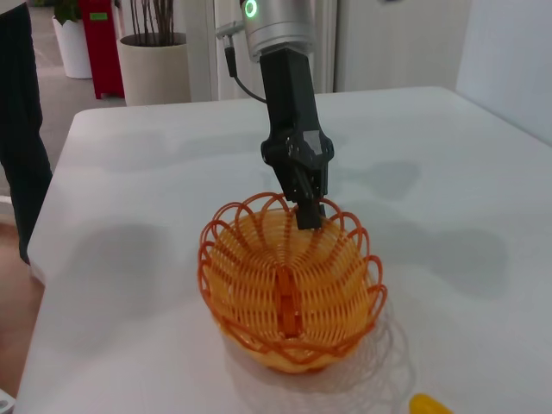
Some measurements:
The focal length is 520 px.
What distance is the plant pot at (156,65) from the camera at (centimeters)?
About 210 centimeters.
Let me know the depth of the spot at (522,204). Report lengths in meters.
About 0.51 meters.
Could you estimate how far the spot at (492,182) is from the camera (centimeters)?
About 55 centimeters.
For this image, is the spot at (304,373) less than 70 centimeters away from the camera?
Yes.
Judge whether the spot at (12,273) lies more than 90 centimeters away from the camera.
Yes.
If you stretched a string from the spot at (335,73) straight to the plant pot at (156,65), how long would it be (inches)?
About 34 inches.
